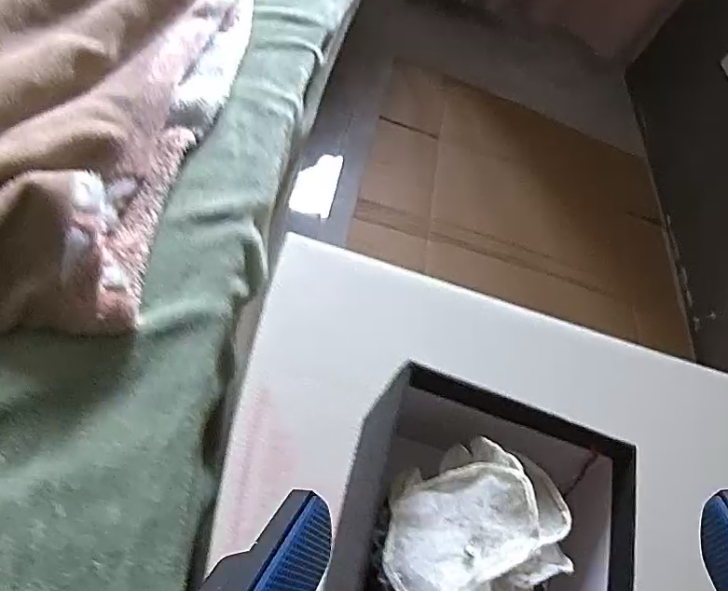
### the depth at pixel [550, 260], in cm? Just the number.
99.8

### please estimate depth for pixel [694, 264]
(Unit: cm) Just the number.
104.5

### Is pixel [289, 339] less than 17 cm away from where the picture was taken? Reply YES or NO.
NO

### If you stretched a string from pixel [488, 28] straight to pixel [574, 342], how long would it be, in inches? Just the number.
53.9

